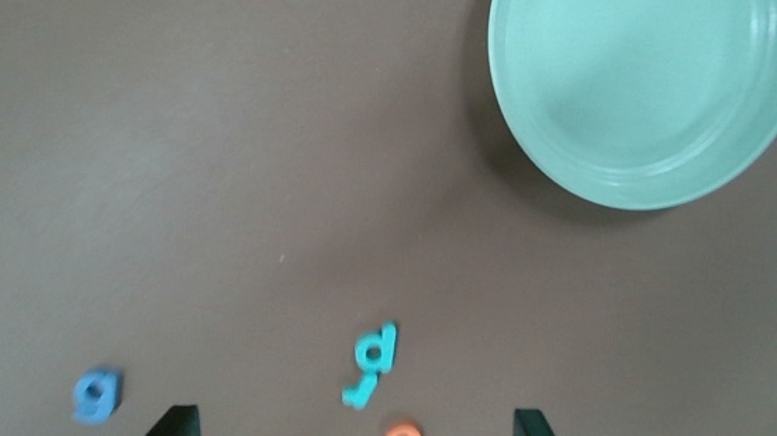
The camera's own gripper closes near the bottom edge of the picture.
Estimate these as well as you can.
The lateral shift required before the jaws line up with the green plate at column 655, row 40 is 6.7 inches right.
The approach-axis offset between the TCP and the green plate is 7.2 inches.
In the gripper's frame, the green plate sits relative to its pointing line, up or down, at 6.0 inches up.
